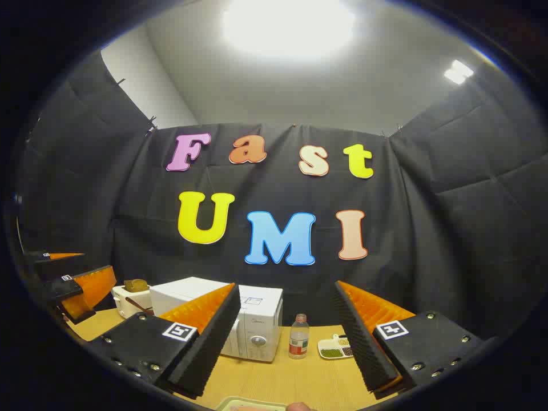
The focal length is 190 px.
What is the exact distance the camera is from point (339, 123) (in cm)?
214.9

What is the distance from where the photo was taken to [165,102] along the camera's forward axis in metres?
1.73

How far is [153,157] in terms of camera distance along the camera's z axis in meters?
1.10

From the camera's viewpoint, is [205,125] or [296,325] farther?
[205,125]

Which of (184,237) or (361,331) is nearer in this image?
(361,331)

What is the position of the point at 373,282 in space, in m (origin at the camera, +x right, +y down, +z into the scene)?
(0.494, 0.442, 0.750)

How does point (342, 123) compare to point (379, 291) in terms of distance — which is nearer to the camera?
point (379, 291)

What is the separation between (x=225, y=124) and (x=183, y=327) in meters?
1.35

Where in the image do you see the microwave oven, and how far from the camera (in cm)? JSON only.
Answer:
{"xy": [247, 322], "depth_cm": 38.3}

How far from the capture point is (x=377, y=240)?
0.82 meters

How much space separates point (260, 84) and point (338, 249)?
85.78 inches

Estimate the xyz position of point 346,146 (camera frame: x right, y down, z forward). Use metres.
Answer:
(0.442, -0.416, 1.012)

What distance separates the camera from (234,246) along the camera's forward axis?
0.88 m

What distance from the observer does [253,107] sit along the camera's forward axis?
215.9 cm

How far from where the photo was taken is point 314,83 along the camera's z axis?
1.64 m

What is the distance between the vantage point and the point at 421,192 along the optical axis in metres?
0.66

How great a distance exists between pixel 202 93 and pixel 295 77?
4.174 feet

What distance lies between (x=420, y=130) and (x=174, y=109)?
2.69 metres
